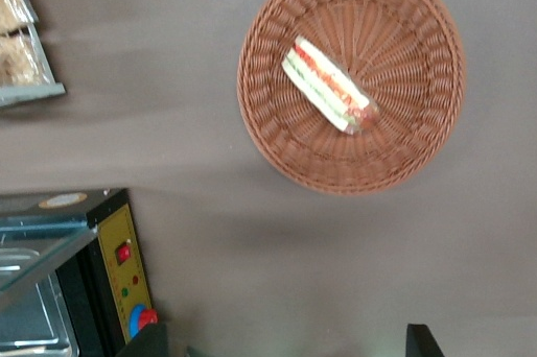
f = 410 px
whats the distance gripper tips -> the sandwich at pixel (328, 86)
No need to be exact. Answer in a sentence.
The sandwich at pixel (328, 86) lies roughly 37cm from the fingertips.
whats the distance gripper tips -> the reddish-brown wicker basket at pixel (298, 153)
No need to be exact. Answer in a sentence.
The reddish-brown wicker basket at pixel (298, 153) lies roughly 44cm from the fingertips.
